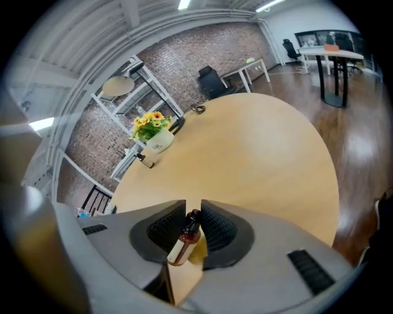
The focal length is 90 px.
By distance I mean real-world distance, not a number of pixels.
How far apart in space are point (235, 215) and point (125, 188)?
57.0 centimetres

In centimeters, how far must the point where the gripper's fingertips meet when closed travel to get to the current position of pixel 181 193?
8.5

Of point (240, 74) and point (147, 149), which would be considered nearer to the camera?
point (147, 149)

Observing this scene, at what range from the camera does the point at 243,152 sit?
160 mm

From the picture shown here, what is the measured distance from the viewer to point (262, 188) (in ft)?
0.34

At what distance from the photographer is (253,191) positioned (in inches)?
4.26

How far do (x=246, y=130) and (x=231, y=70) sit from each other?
292.8 centimetres

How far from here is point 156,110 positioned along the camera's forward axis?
2009mm

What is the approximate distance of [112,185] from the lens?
2.29 m

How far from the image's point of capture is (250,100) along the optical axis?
0.879 feet

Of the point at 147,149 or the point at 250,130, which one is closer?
the point at 250,130

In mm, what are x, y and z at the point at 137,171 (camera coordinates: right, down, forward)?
(-332, 105, 481)

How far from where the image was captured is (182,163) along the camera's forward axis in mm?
258

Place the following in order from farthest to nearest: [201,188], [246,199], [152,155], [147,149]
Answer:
1. [147,149]
2. [152,155]
3. [201,188]
4. [246,199]

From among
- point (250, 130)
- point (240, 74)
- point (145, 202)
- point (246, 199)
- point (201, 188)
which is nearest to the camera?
point (246, 199)

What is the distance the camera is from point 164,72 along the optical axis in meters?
1.70

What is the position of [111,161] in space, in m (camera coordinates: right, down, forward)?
(-2.279, 0.233, 2.049)

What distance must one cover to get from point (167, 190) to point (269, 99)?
0.39m

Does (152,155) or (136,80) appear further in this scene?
(136,80)

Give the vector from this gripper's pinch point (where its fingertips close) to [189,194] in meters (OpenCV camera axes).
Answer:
(-0.003, 0.027, 0.063)

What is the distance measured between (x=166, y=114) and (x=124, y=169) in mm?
1546

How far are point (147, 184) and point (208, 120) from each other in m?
0.33

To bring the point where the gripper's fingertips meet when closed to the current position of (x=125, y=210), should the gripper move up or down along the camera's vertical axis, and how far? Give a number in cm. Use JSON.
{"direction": "down", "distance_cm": 16.5}

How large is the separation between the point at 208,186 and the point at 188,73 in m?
2.68

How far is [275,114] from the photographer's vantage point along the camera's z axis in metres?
0.17

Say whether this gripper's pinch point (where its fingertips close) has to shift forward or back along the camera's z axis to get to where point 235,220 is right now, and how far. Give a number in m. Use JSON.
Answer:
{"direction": "back", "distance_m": 0.044}

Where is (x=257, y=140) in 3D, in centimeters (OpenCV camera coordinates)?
(11.9, -2.4, 15.8)
